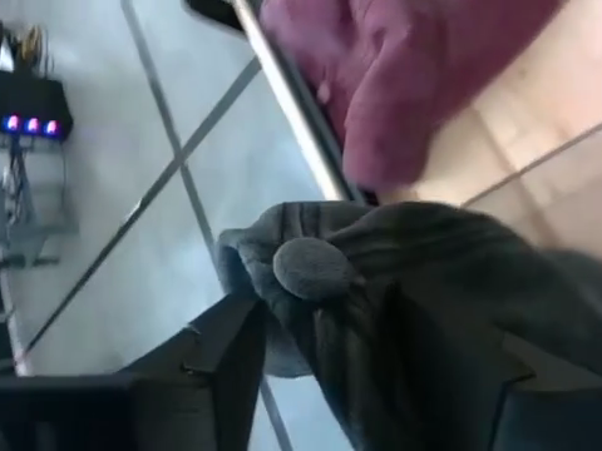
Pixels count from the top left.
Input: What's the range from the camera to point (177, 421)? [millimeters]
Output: ~46 millimeters
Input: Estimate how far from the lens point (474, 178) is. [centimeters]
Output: ~27.9 centimeters
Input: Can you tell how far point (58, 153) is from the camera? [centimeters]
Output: ~335.1 centimeters
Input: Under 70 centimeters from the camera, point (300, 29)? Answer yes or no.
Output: Yes
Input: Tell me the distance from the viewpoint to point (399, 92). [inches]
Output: ~10.3 inches
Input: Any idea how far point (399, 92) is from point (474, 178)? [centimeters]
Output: ~8.0 centimeters
